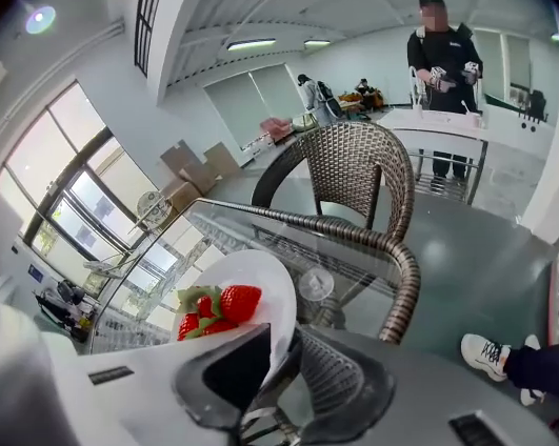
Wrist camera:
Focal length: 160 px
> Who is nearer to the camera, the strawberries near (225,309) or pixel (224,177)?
Looks like the strawberries near (225,309).
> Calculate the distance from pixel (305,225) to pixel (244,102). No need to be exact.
Around 16 feet, point to point.
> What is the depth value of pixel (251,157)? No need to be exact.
Around 14 feet.
